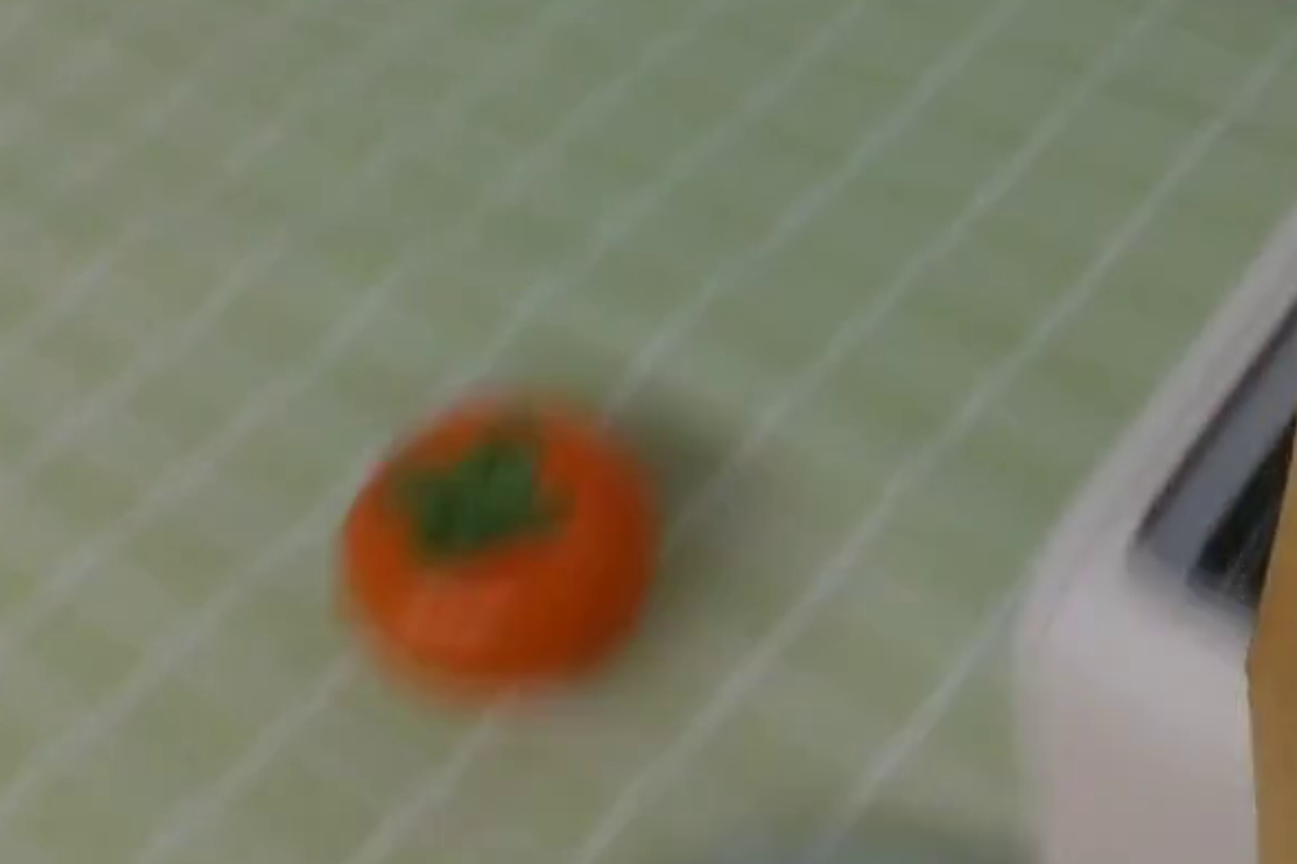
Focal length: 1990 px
Looking at the persimmon, how wide is it in millimetres? Tell me briefly. About 83 millimetres across.
